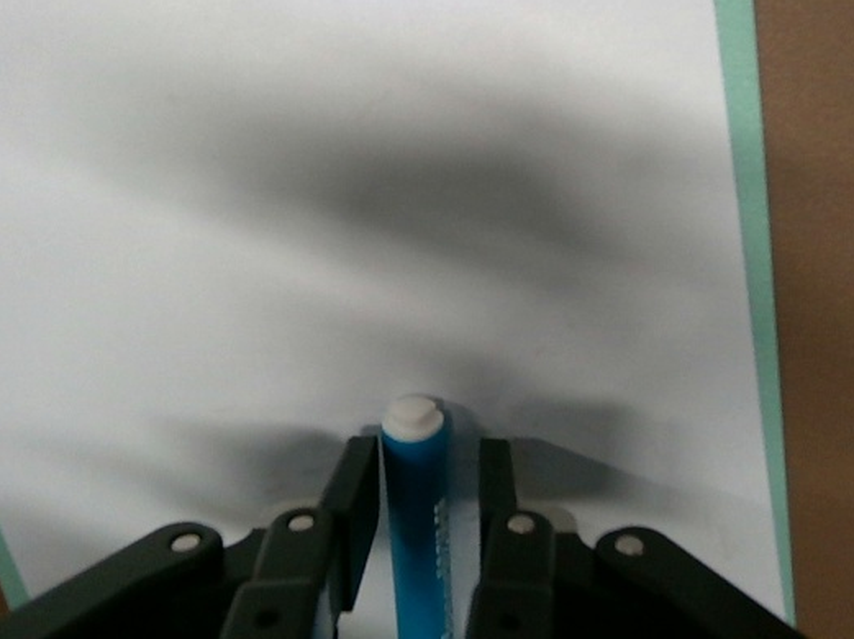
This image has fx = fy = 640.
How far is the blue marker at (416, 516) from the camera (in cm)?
16.0
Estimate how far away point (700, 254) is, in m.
0.15
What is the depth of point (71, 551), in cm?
17.8
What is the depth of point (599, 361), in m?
0.16
